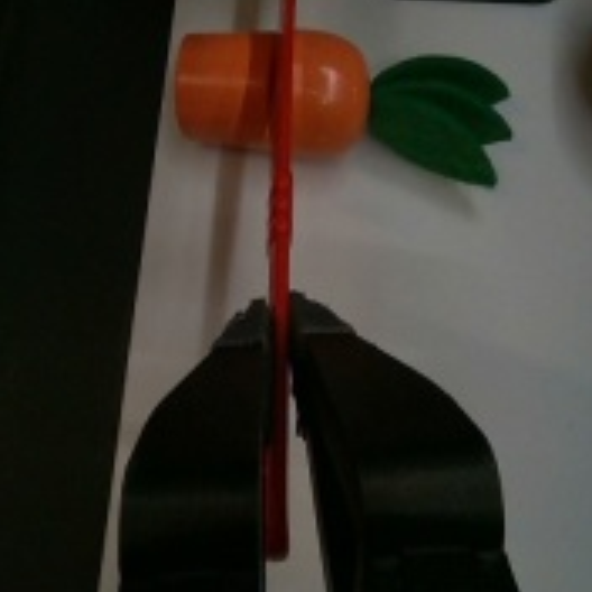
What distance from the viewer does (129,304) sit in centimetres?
22.5

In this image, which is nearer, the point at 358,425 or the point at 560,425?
the point at 358,425

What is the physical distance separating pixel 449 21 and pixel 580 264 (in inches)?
3.90

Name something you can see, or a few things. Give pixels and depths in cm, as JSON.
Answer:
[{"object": "carrot", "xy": [230, 79], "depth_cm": 19.9}]

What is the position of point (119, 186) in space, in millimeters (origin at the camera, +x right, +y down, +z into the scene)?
(-82, -38, 237)

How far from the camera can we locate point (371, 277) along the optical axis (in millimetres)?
224

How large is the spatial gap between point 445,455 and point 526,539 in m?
0.15

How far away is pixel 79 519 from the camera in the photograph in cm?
20.9

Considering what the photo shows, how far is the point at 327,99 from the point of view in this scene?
20.0 cm

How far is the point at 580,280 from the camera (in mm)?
221

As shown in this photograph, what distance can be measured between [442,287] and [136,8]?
0.589 ft

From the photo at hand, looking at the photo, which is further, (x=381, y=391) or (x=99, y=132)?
(x=99, y=132)

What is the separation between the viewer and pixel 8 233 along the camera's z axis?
9.27 inches

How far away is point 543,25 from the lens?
243 mm

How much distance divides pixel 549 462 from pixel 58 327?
20.3cm

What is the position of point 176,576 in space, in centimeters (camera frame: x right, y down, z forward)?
(-1.6, 2.8, 7.2)

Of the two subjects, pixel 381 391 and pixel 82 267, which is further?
pixel 82 267

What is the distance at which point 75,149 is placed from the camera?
24.2 centimetres
